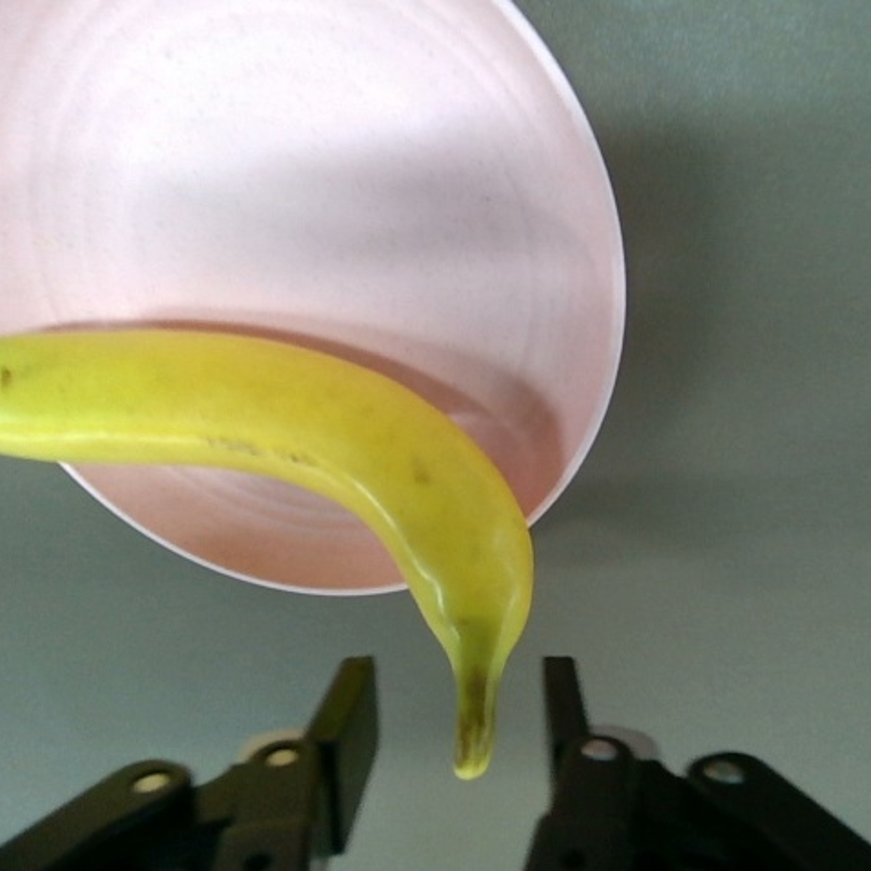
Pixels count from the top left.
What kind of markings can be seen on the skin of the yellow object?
It has a few small brownish spots and faint marks.
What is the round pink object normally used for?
Holding or serving food
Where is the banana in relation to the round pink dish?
The banana is lying across the dish, with its tip hanging past the rim.
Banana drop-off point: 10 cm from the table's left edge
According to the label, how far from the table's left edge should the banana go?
It should go 10 cm from the table's left edge.
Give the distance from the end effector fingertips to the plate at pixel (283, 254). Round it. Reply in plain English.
Measured from the fingertips, the plate at pixel (283, 254) is 13 centimeters away.
